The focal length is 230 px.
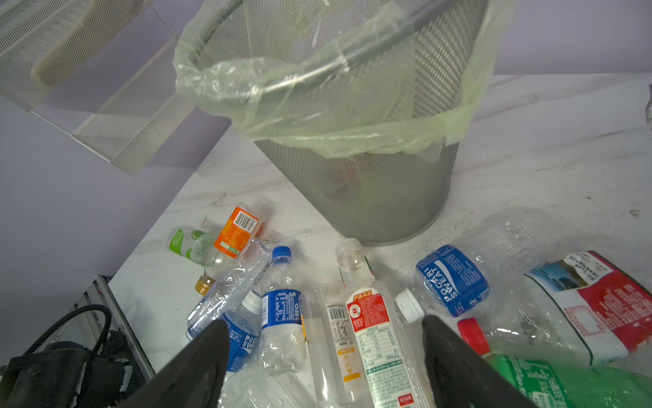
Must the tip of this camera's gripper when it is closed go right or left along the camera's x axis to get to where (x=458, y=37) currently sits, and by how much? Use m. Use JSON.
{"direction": "right", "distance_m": 0.072}

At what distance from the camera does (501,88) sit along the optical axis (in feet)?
1.327

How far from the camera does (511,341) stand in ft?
0.787

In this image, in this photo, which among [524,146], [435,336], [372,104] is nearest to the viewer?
[435,336]

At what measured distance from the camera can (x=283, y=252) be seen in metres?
0.365

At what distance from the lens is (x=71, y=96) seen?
465 millimetres

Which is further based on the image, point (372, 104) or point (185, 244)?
point (185, 244)

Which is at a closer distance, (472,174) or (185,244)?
(472,174)

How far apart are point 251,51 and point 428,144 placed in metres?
0.240

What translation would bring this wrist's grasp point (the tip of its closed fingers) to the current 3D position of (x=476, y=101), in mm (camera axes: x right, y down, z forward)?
(84, -100, 29)

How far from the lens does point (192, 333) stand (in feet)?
1.143

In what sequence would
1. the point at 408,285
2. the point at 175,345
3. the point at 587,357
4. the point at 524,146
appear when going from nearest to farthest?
the point at 587,357 < the point at 408,285 < the point at 524,146 < the point at 175,345

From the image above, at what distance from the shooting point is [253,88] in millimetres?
131

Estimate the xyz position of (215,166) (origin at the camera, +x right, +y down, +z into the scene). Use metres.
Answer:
(-0.296, -0.085, 0.638)

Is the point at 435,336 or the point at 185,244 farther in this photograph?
the point at 185,244

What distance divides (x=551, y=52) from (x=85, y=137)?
35.37 inches

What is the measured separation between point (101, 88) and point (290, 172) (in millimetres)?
559

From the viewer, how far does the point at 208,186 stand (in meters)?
0.601

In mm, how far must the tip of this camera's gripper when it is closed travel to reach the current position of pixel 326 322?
209

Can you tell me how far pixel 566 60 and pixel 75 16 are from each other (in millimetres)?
793

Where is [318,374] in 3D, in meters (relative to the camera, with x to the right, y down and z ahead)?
(-0.004, 0.181, 0.252)

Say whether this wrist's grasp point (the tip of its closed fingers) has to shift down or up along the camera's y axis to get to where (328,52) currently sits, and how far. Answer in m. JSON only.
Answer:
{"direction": "up", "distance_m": 0.118}

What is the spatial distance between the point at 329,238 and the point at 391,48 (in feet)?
1.016

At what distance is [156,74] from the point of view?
556 millimetres

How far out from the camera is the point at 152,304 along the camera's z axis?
0.472 meters

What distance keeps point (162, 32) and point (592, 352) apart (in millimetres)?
868

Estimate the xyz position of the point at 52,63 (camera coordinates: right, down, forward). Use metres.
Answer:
(-0.426, -0.200, 0.360)
